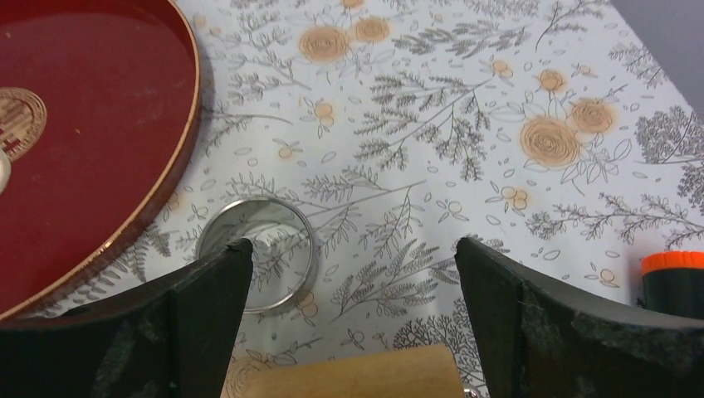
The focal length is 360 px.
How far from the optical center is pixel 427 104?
10.11 inches

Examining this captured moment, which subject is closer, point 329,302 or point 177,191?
point 329,302

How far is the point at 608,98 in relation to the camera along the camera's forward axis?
25.7 cm

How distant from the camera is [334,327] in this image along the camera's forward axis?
19.6 centimetres

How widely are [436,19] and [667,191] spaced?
0.206 meters

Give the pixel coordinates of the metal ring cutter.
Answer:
(259, 253)

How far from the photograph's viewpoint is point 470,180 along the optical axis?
231mm

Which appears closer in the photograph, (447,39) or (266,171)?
(266,171)

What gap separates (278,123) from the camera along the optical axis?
0.251 metres

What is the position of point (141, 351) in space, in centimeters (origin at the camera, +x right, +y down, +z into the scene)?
(-4.5, 3.1, 7.4)

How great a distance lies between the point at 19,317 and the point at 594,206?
331mm

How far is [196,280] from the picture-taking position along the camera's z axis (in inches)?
3.92

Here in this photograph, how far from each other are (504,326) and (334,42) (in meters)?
0.249

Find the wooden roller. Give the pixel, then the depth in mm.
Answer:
[349,374], 154 mm

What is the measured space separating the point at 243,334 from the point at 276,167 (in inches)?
4.13

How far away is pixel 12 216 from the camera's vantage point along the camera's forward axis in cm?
21.9

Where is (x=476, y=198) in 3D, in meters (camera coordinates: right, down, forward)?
(0.077, -0.003, 0.226)

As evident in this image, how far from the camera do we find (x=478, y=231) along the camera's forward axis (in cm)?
21.7

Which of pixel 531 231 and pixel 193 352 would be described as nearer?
pixel 193 352
